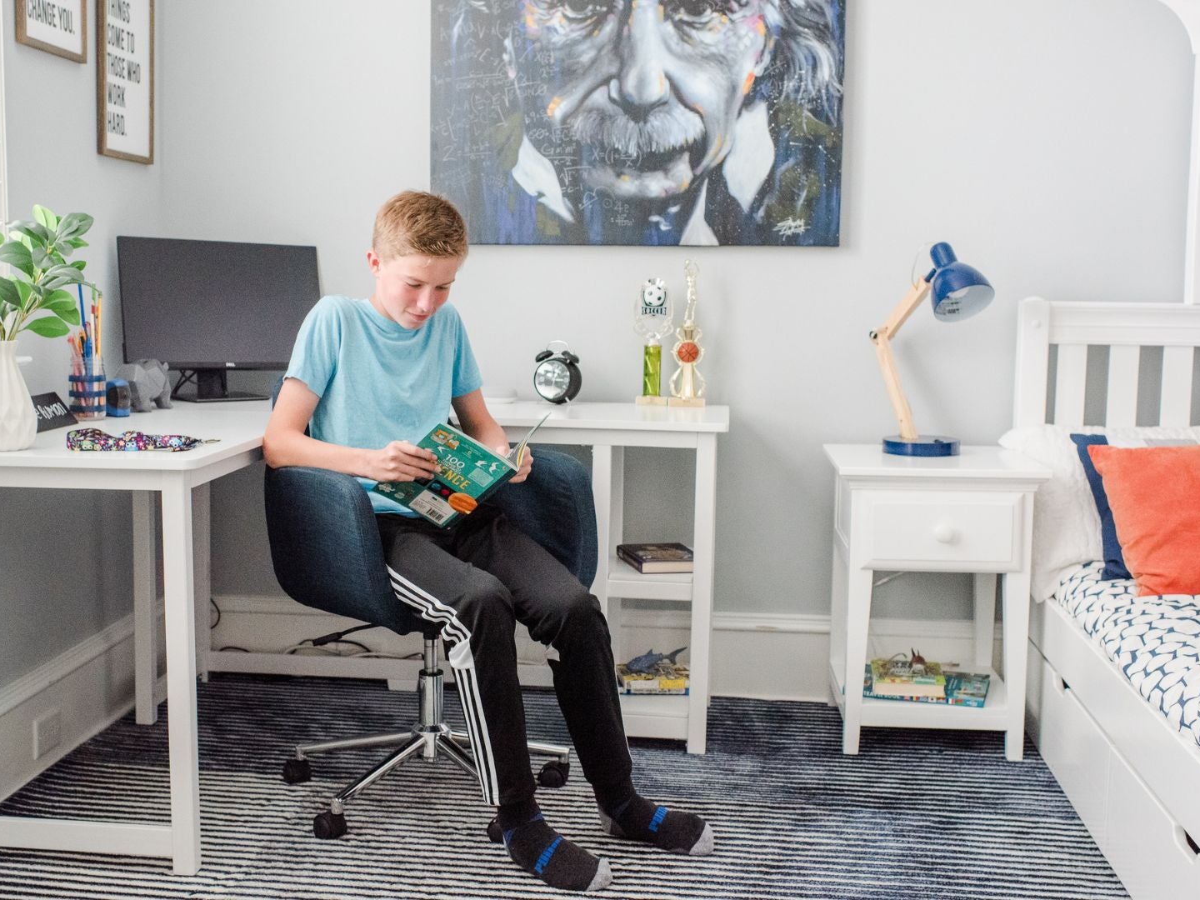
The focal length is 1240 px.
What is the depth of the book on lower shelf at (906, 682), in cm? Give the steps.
Opposite edges: (866, 677), (946, 681)
Physical span: about 17.2 cm
Apparent span = sqrt((946 - 866)^2 + (681 - 677)^2) = 80 px
Distance = focal length * physical span / apparent span = 1240 * 17.2 / 80 = 266.6 cm
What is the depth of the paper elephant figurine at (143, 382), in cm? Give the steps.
Opposite edges: (115, 376), (169, 377)
Physical span: about 11.6 cm
Apparent span = sqrt((169 - 115)^2 + (377 - 376)^2) = 54 px
Distance = focal length * physical span / apparent span = 1240 * 11.6 / 54 = 266.4 cm
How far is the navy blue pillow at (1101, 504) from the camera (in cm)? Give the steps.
Opposite edges: (1088, 433), (1120, 579)
Physical span: about 29.0 cm
Apparent span = sqrt((1120 - 1088)^2 + (579 - 433)^2) = 149 px
Distance = focal length * physical span / apparent span = 1240 * 29.0 / 149 = 241.3 cm
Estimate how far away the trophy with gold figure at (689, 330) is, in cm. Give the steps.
Opposite edges: (687, 260), (687, 405)
Physical span: about 32.8 cm
Apparent span = 405 - 260 = 145 px
Distance = focal length * physical span / apparent span = 1240 * 32.8 / 145 = 280.5 cm
